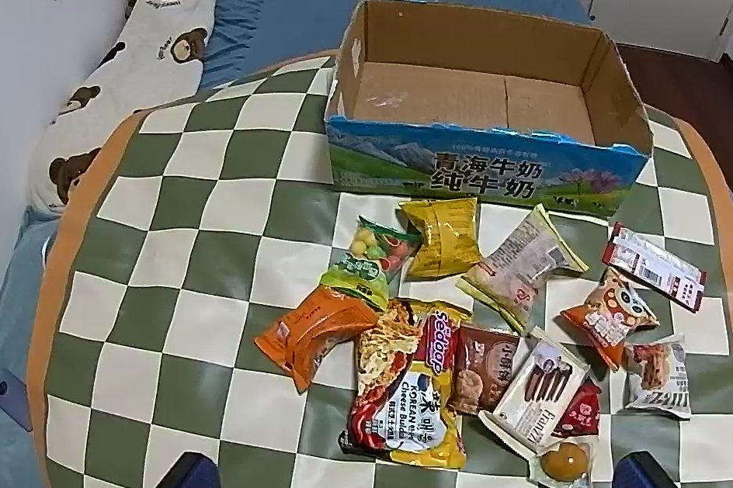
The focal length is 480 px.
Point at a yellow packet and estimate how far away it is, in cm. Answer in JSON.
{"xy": [444, 221], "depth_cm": 49.4}
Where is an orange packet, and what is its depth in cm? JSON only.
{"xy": [328, 319], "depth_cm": 46.3}
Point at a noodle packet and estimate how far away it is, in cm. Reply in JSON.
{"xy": [509, 277], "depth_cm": 48.9}
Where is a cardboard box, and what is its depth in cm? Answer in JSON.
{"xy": [496, 105], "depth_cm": 58.7}
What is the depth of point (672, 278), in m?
0.508
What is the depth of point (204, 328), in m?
0.464
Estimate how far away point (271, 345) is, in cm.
46.5
